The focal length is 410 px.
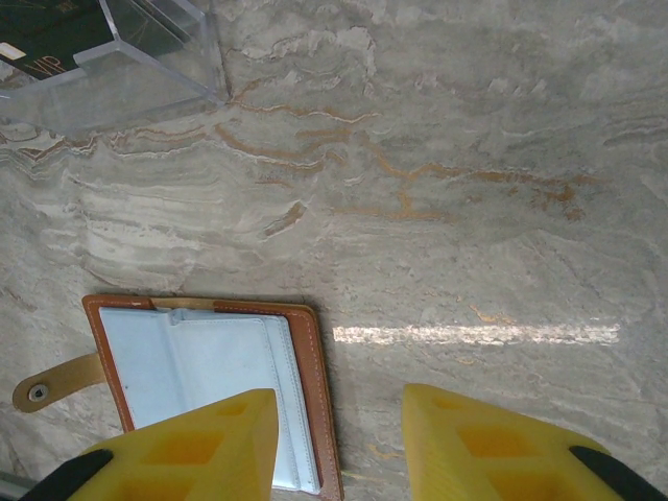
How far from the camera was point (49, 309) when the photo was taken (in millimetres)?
274

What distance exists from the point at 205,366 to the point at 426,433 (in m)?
0.163

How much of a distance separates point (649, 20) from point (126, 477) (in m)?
0.154

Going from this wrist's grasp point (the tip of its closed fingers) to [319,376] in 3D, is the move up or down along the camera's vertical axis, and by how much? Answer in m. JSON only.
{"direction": "down", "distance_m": 0.020}

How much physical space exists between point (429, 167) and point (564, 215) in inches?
1.79

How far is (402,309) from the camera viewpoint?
0.162 m

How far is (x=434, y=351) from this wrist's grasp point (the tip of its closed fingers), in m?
0.078

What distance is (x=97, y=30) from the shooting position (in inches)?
5.65

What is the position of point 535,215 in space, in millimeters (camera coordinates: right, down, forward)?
(65, -12, 132)

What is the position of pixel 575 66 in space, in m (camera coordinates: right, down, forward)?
(0.069, -0.053, 0.116)

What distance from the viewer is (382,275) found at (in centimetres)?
16.1

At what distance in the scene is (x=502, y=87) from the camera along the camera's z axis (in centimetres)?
12.5

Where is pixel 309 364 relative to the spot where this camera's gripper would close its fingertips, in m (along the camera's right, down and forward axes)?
(-0.013, 0.015, 0.088)

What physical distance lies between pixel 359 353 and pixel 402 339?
0.071 ft

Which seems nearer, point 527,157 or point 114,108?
point 527,157

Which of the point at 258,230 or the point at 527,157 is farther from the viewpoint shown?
the point at 258,230

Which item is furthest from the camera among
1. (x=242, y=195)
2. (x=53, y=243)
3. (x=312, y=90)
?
(x=53, y=243)

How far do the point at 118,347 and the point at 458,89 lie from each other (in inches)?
8.81

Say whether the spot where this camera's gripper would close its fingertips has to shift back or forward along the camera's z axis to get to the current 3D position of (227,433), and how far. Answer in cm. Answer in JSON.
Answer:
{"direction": "back", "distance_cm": 2.3}

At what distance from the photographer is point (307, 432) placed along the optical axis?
7.59 inches

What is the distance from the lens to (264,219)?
0.582 ft

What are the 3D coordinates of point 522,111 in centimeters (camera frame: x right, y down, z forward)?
(5.8, -4.3, 12.5)

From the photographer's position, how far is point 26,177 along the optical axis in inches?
9.49

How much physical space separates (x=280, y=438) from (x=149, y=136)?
0.159 m

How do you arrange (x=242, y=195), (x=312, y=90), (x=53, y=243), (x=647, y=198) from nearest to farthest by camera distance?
(x=647, y=198), (x=312, y=90), (x=242, y=195), (x=53, y=243)

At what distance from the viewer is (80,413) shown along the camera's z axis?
299 mm

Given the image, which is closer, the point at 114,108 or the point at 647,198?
the point at 647,198
